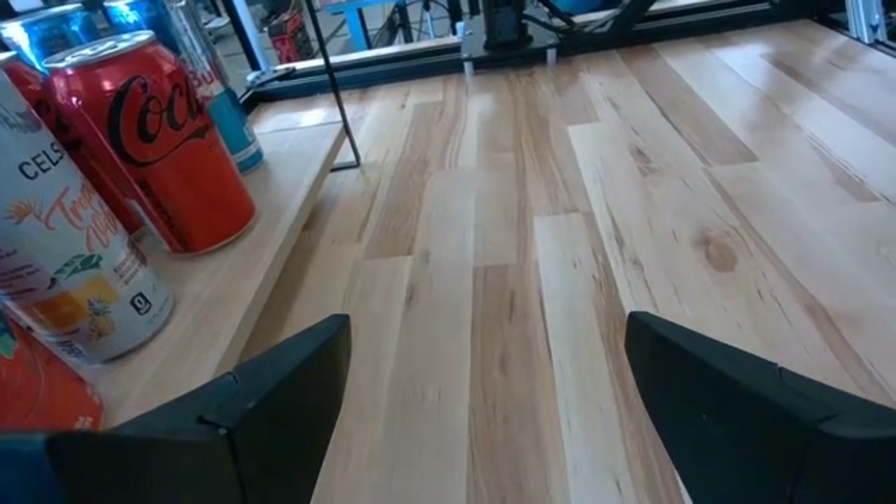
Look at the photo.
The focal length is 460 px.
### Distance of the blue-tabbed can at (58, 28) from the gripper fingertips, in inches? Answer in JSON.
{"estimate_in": 14.4}

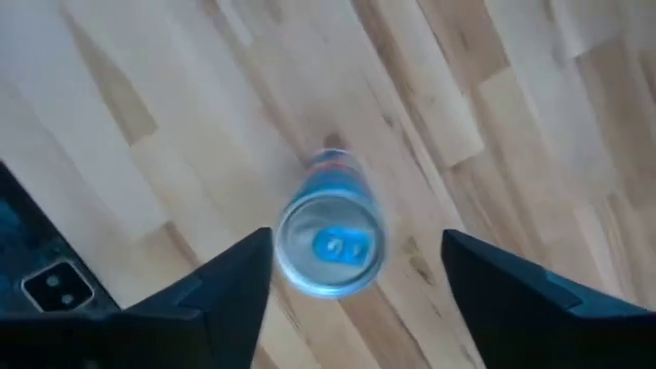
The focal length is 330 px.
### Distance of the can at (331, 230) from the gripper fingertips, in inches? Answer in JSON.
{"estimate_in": 1.6}

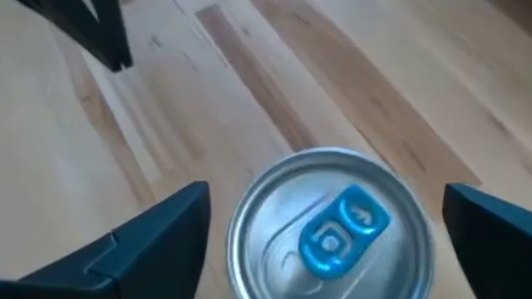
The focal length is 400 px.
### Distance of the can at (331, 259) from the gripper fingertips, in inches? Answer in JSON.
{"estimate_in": 0.7}

